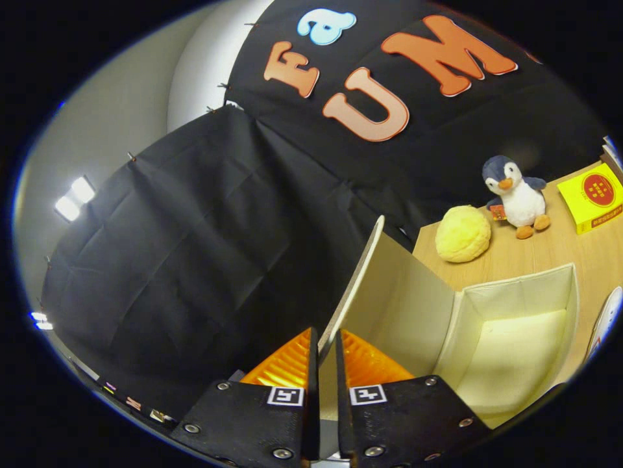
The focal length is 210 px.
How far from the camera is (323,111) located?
2.563ft

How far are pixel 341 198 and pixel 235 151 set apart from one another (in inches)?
23.60

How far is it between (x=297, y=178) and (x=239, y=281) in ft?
2.043

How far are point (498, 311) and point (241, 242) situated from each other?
0.881 meters

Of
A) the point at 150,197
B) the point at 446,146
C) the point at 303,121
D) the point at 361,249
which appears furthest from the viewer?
the point at 361,249

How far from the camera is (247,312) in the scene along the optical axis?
0.791 metres

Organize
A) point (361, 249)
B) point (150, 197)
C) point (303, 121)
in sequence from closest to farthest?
point (150, 197)
point (303, 121)
point (361, 249)

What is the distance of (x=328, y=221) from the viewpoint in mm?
1054

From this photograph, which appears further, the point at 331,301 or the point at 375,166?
the point at 331,301

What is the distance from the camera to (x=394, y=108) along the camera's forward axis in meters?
0.598

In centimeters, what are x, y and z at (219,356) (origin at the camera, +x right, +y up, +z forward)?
(-39.2, -56.7, 67.7)

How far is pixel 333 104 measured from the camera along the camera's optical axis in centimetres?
72.2

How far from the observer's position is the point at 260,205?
36.56 inches

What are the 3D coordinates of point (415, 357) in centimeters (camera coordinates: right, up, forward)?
(11.8, -16.3, 18.5)

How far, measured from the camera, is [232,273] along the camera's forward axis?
31.79 inches

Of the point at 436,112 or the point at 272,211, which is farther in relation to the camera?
the point at 272,211

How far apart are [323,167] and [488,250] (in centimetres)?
88.7

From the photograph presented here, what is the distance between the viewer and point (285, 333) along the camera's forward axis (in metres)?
0.847

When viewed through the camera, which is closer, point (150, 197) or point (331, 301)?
point (150, 197)

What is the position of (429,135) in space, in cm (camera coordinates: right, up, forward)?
(41.7, 41.4, 60.4)

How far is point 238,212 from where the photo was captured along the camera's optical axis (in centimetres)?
88.2

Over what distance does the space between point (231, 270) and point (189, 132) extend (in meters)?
0.825

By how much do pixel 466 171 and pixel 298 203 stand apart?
777mm
